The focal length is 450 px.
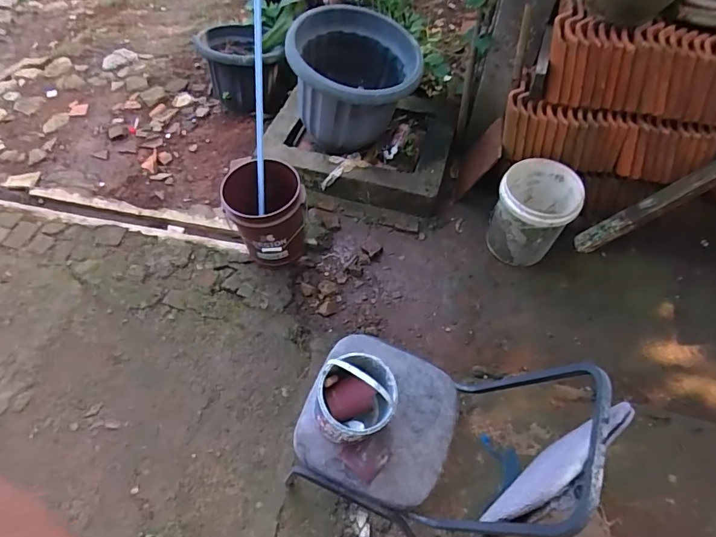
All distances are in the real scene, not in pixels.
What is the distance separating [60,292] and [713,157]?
2.647 meters

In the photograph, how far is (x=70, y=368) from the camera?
66.72 inches

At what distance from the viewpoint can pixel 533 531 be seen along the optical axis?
81.1 centimetres

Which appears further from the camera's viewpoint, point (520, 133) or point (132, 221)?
point (132, 221)

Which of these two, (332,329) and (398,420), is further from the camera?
(332,329)

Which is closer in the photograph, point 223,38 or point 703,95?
point 703,95

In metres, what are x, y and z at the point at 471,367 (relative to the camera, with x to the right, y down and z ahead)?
(0.439, 0.383, 1.727)

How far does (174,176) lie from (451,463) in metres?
1.824

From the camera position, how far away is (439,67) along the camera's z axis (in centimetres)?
223.7

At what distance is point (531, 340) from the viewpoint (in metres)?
1.760

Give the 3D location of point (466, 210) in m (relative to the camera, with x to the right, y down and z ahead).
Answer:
(0.510, -0.270, 2.092)

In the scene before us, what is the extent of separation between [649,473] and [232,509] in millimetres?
1380

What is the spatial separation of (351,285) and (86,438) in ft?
3.695

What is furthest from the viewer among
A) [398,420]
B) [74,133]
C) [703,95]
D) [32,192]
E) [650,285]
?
[74,133]

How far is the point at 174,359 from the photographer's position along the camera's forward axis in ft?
5.634

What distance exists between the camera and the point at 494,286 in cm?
191.1

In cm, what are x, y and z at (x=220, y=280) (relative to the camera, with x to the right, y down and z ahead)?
(-58.4, 5.3, 190.2)

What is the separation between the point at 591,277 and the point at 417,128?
1.085 metres

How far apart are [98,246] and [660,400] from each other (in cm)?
235.7

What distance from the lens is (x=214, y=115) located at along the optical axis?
2.562 metres

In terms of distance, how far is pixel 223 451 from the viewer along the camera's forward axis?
1.555 metres

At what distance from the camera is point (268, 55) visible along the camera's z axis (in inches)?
91.34

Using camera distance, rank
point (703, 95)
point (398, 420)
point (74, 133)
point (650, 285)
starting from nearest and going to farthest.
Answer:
point (398, 420)
point (703, 95)
point (650, 285)
point (74, 133)
